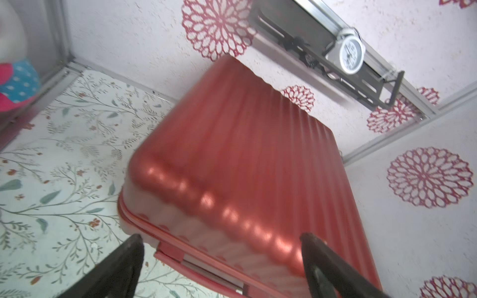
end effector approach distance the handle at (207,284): 10.1 cm
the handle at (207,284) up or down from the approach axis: down
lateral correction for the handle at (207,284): left by 3.4 cm
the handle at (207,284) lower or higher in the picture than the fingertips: lower
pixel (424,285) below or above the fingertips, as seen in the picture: below
